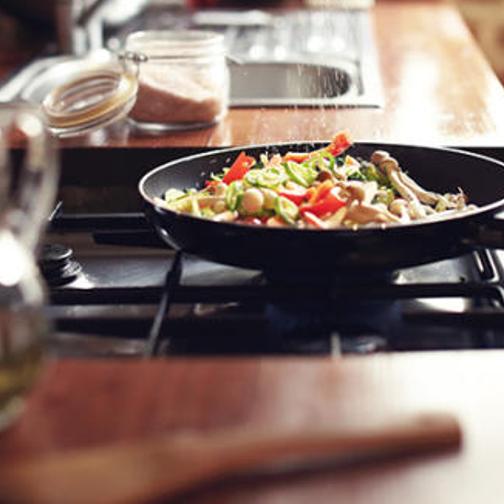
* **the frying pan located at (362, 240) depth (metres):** 1.31
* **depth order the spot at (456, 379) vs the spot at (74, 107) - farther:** spot at (74, 107)
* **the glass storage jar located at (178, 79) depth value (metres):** 1.76
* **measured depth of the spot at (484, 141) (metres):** 1.68
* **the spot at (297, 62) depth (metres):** 2.08
